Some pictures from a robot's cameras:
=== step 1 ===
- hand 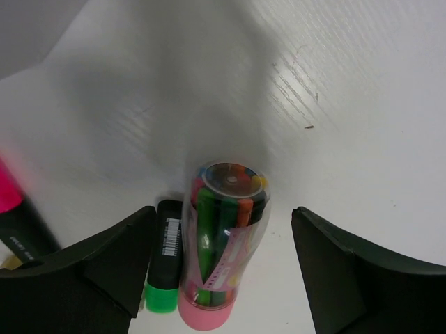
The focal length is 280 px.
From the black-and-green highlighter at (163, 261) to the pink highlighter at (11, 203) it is 10 centimeters.
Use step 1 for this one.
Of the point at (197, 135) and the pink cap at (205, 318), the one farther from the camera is the pink cap at (205, 318).
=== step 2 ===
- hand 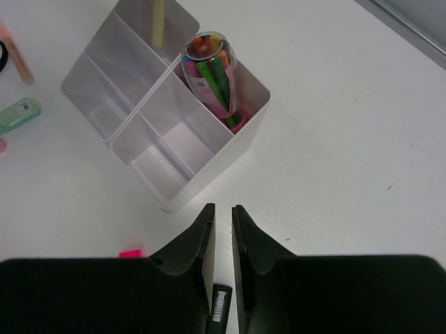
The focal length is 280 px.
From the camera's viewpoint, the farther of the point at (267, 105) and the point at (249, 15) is the point at (249, 15).
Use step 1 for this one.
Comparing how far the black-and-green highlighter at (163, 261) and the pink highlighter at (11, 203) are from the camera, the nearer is the pink highlighter.
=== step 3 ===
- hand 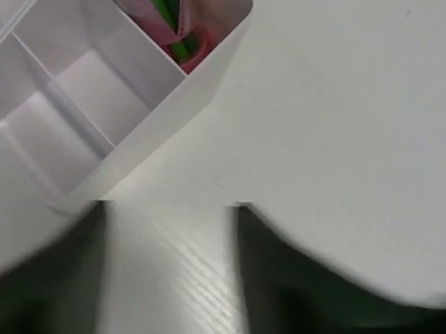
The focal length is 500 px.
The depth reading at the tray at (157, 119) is 28 centimeters.
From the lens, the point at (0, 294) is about 8 centimeters away.
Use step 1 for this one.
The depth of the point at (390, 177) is 18 centimeters.
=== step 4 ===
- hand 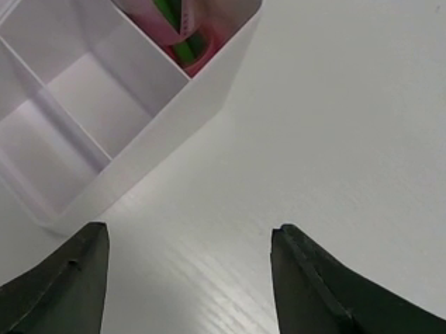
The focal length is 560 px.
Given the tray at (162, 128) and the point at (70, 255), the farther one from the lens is the tray at (162, 128).
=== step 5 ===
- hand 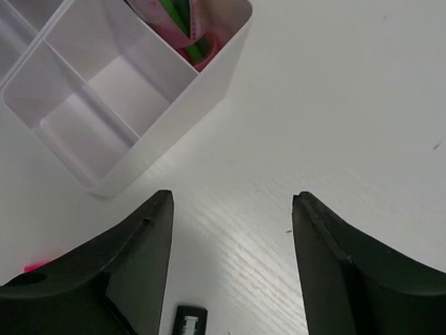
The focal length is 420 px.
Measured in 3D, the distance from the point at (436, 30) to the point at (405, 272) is 40 centimeters.
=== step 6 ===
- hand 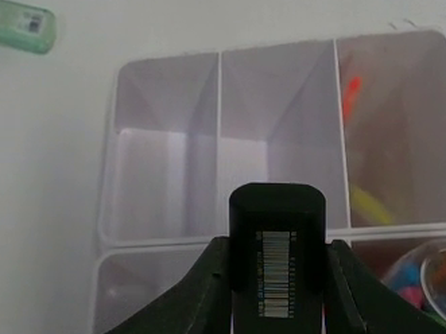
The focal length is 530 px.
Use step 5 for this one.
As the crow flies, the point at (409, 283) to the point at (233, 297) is 28 centimeters.
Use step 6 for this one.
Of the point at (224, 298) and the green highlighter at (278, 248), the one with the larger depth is the green highlighter at (278, 248).
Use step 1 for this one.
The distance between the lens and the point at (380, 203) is 20 centimeters.
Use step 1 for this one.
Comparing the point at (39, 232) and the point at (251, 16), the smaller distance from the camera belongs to the point at (251, 16).
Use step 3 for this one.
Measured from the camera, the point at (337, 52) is 40 centimeters away.
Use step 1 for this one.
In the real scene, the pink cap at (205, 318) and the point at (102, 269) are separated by 12 centimeters, point to point.
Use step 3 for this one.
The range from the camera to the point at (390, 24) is 41 centimeters.
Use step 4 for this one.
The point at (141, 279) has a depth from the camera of 34 centimeters.
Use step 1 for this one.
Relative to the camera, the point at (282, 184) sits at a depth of 18 centimeters.
